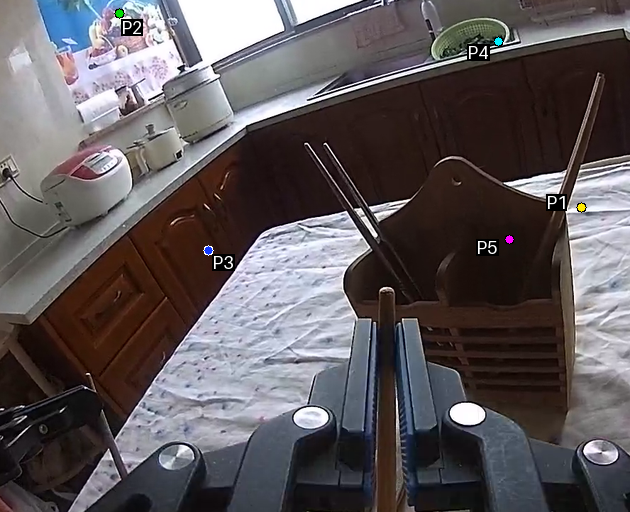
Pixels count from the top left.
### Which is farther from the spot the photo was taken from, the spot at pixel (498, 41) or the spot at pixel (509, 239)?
the spot at pixel (498, 41)

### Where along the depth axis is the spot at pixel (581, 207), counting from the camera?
0.45 metres

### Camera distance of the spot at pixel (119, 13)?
1.90 metres

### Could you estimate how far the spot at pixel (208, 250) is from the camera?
1.45 metres

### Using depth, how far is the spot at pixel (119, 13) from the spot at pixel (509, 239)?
2.37 metres

